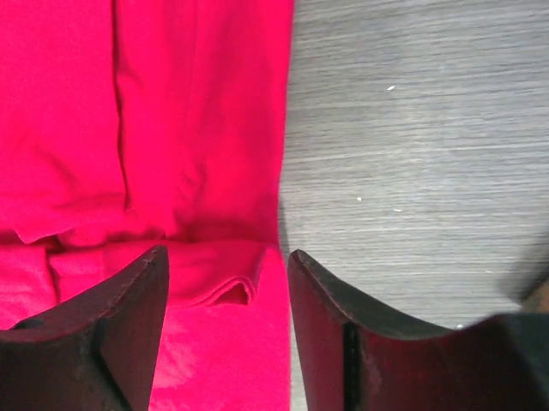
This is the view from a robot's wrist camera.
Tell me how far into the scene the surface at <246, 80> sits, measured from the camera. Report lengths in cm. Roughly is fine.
Around 17 centimetres.
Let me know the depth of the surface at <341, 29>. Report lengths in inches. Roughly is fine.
Roughly 7 inches from the viewpoint.
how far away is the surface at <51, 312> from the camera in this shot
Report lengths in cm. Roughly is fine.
Approximately 8 centimetres.
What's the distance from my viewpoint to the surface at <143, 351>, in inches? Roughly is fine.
I'd estimate 4 inches.
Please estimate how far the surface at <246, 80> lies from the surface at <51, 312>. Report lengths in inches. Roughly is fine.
Around 5 inches, point to point.
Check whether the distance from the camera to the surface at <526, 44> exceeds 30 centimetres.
no
